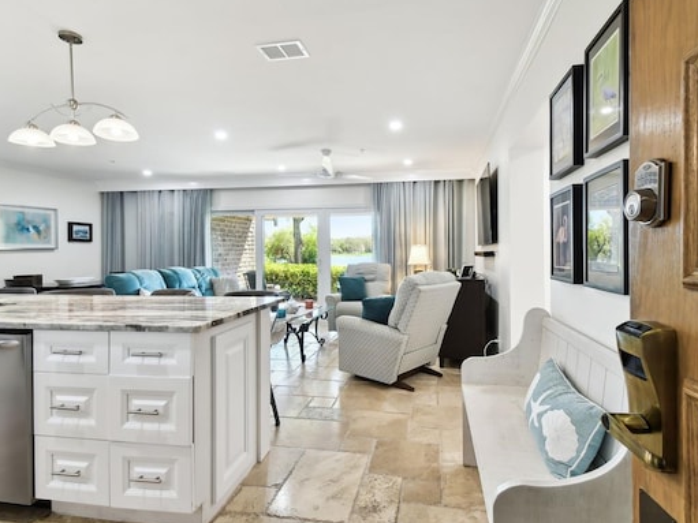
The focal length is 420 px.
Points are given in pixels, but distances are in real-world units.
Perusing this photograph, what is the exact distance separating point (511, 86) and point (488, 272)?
2.38m

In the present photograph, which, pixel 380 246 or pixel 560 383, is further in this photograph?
pixel 380 246

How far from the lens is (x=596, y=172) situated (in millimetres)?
1584

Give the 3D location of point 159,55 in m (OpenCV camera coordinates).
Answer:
(-1.24, -1.35, 2.78)

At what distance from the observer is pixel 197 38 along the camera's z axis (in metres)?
2.55

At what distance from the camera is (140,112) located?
393cm

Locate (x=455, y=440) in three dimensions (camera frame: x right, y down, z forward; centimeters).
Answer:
(68, 114, 268)

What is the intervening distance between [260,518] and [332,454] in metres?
0.66

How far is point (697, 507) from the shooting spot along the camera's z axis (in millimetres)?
519

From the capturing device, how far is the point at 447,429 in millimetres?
2843

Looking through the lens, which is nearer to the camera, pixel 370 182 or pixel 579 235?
pixel 579 235

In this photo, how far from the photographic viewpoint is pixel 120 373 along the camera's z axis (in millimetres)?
1863

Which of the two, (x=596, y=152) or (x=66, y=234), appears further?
(x=66, y=234)

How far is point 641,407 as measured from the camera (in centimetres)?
58

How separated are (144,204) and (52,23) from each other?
5.82 m

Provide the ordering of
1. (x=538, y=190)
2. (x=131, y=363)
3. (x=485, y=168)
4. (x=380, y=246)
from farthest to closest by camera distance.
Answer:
(x=380, y=246) → (x=485, y=168) → (x=538, y=190) → (x=131, y=363)

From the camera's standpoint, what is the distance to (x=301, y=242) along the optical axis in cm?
751

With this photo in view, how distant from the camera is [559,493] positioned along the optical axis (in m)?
1.14

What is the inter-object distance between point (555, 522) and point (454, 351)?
10.5 feet

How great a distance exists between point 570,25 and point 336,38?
1.30 metres

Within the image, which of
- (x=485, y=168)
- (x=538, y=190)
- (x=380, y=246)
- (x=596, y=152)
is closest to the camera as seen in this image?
(x=596, y=152)

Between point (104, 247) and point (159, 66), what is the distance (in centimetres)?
608

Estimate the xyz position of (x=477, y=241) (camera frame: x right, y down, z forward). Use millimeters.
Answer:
(1944, -313, 6245)
